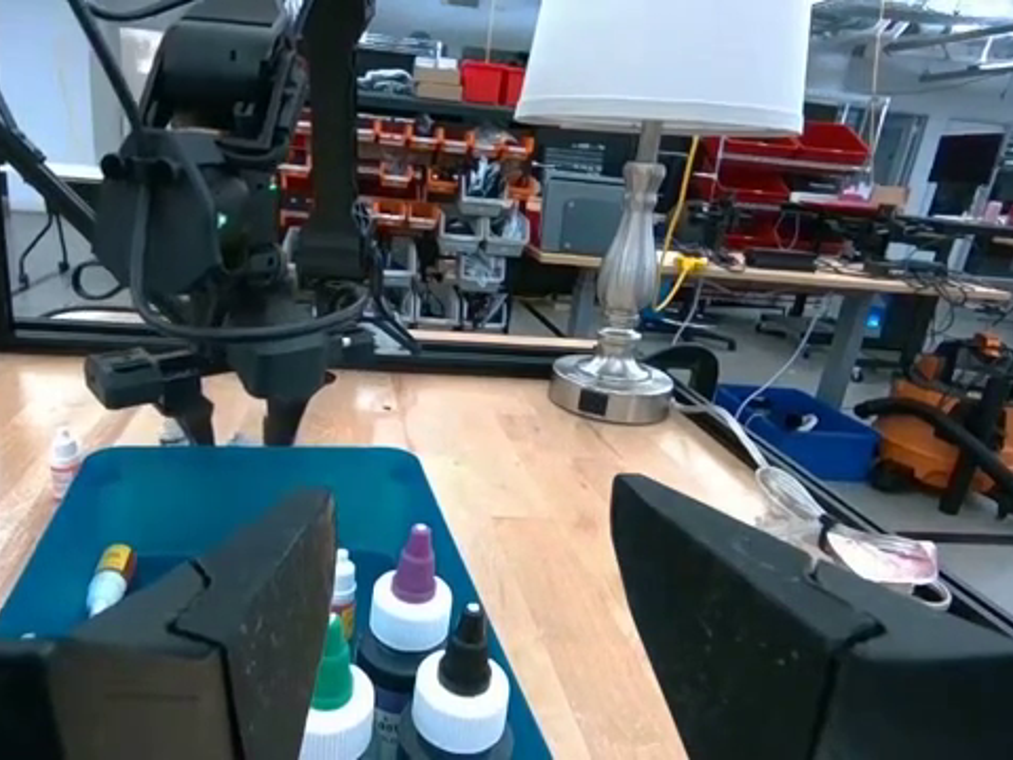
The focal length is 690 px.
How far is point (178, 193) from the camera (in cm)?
32.0
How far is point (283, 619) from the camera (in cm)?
7.3
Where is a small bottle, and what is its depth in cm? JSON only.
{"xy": [108, 583], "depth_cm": 34.9}
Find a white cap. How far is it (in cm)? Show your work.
Position in the image: (461, 720)
Edges: (415, 698), (507, 712)
Size in pixels = sqrt((507 - 415)^2 + (712 - 698)^2) = 93 px
Real size: about 2.6 cm
Depth = focal length * real size / size in pixels = 690 * 2.6 / 93 = 19.3 cm
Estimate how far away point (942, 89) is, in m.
4.326
